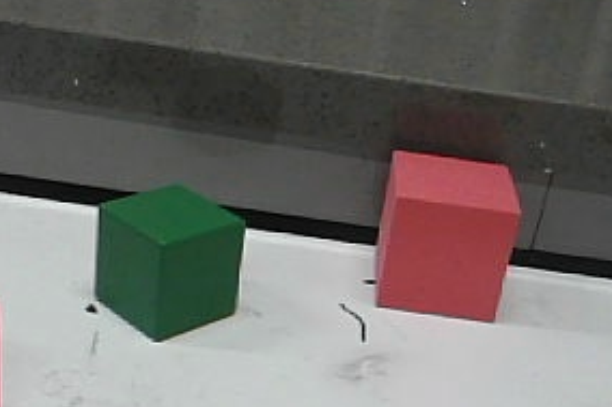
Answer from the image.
Hey, how wide's the green cube seen at (169, 261)?
[A] 6.5 centimetres [B] 3.1 centimetres [C] 4.5 centimetres [D] 2.2 centimetres
A
So how far away from us is the red cube seen at (449, 233) in this picture?
[A] 30.6 centimetres [B] 49.2 centimetres [C] 78.9 centimetres
B
How far is the green cube seen at (169, 261) from me, looking through this camera?
[A] 84.2 centimetres [B] 12.4 centimetres [C] 23.5 centimetres [D] 44.5 centimetres
D
